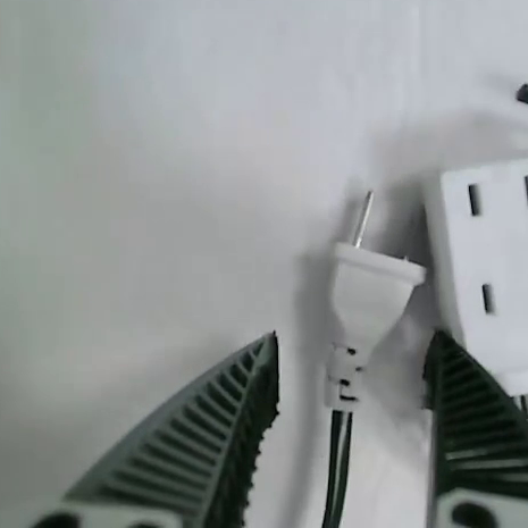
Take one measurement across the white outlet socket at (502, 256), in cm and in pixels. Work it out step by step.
Physical size: about 5.6 cm
Edges: (490, 163), (521, 392)
Size in pixels = sqrt((521 - 490)^2 + (392 - 163)^2) = 231 px
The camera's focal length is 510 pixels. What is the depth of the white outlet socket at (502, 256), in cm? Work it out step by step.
Distance = focal length * physical size / size in pixels = 510 * 5.6 / 231 = 12.4 cm
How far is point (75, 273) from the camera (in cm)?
14.2
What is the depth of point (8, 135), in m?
0.140
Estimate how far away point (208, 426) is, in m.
0.097
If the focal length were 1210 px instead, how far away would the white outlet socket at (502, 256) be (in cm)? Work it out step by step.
Distance = focal length * physical size / size in pixels = 1210 * 5.6 / 231 = 29.3 cm
